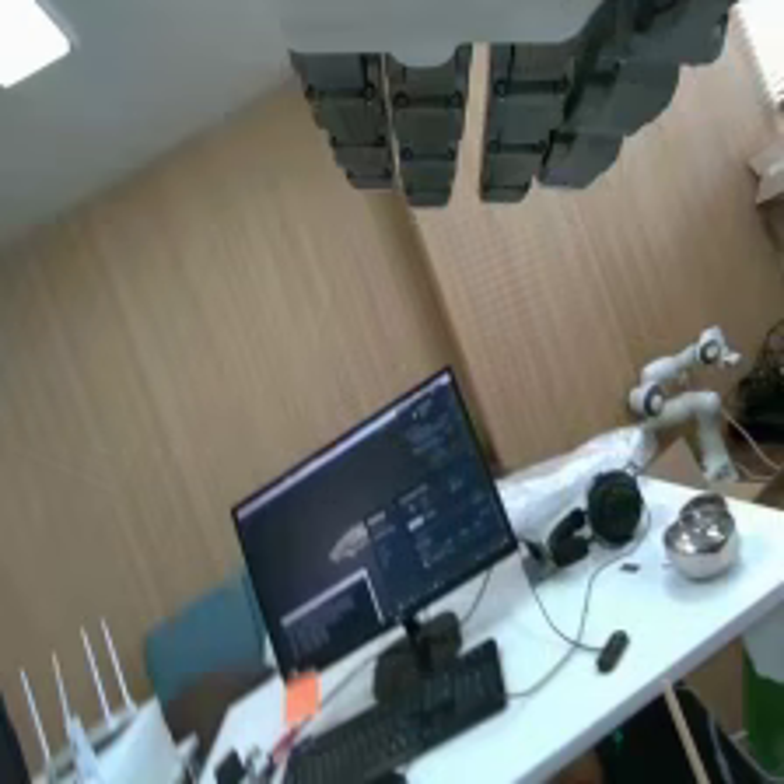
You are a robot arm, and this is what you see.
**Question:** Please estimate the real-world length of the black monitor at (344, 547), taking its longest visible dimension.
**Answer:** Maybe 53.2 cm.

